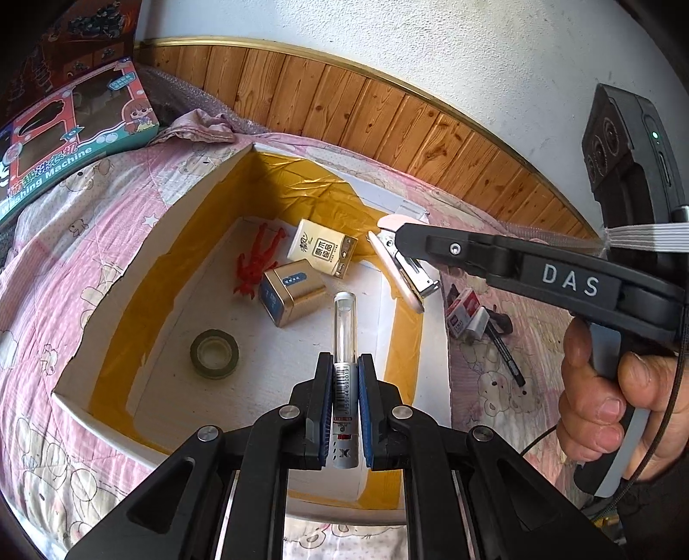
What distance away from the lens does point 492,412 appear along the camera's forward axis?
0.30 metres

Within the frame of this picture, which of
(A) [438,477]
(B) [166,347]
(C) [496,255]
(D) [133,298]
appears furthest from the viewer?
(B) [166,347]

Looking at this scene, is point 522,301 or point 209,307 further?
point 522,301

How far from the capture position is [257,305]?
277mm

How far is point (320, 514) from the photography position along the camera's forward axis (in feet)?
0.30

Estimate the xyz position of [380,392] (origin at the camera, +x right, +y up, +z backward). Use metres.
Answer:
(0.013, -0.037, -0.091)

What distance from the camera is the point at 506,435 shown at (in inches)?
11.19

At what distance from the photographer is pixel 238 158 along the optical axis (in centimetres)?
24.1

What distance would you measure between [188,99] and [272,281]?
0.56 meters

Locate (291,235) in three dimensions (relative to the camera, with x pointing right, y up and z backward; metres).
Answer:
(-0.070, 0.076, -0.345)

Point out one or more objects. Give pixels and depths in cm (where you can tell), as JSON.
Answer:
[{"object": "black pen", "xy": [508, 353], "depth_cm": 36.5}, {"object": "tissue pack", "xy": [322, 247], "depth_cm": 31.9}, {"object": "white cardboard box", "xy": [207, 189], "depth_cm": 21.0}, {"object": "gold tin", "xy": [293, 293], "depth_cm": 25.0}, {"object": "clear cap", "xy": [345, 344]}]

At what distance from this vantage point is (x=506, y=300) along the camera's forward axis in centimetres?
48.0

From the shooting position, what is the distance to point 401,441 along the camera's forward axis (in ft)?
0.23

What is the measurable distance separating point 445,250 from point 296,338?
0.20 meters

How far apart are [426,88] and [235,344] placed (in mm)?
618

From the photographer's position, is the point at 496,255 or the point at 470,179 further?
the point at 470,179

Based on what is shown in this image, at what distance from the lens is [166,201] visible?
1.041 feet

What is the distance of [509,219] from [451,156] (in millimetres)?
303
